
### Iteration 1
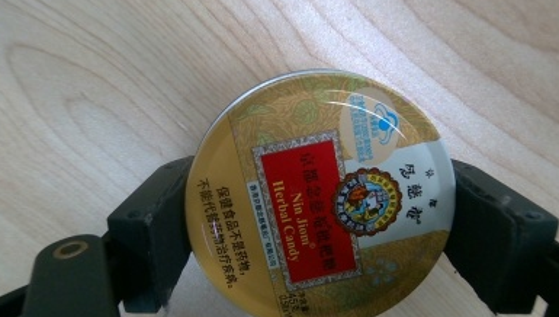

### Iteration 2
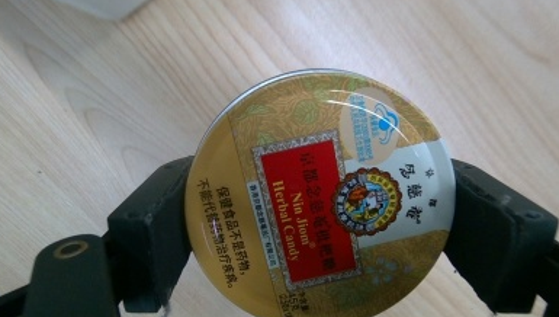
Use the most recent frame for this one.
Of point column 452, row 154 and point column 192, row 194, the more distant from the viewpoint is point column 452, row 154.
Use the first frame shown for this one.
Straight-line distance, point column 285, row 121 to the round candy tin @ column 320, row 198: 0.018 m.
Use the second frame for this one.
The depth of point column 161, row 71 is 0.180 m.
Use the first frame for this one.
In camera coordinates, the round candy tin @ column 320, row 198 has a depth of 0.068 m.
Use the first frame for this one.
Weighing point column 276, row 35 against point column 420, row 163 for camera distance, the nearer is point column 420, row 163.
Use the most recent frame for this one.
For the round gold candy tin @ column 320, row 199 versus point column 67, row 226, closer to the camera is the round gold candy tin @ column 320, row 199.
